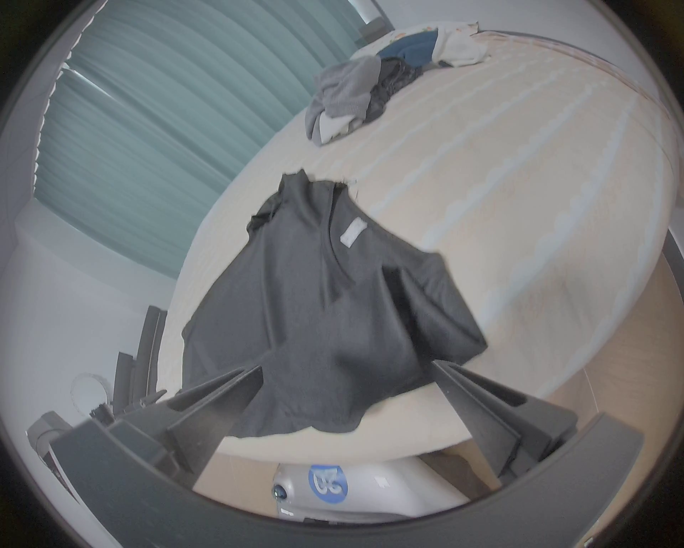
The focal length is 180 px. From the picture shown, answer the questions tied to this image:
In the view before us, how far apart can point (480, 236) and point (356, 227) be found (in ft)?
0.422

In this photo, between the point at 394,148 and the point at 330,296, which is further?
the point at 394,148

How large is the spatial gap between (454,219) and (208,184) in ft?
6.339

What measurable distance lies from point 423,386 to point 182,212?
223.6 centimetres

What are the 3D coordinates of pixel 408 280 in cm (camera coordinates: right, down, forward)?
(5.2, 0.5, 13.8)

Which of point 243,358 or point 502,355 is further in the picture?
point 243,358

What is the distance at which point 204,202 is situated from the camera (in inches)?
57.24

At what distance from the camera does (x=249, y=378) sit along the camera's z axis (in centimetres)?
7.8

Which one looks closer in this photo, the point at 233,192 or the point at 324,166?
the point at 324,166

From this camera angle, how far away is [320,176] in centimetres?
31.0

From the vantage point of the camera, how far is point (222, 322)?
308 mm

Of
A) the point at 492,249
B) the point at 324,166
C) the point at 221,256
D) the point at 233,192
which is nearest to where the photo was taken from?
the point at 492,249

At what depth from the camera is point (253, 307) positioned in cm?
26.2

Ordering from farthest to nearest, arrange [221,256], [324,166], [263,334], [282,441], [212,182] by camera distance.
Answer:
[212,182], [221,256], [324,166], [263,334], [282,441]

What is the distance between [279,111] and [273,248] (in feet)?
4.912

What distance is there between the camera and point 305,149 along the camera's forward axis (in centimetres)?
44.4

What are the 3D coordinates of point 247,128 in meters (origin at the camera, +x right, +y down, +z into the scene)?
(-0.739, -1.139, 1.117)

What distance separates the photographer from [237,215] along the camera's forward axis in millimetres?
577

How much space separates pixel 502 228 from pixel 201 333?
0.553 metres

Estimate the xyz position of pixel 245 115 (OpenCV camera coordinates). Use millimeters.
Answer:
(-729, -1211, 1035)

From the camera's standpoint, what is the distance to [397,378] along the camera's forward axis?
0.350 ft

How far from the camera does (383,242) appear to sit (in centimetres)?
17.9

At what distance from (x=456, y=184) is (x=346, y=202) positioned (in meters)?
0.133
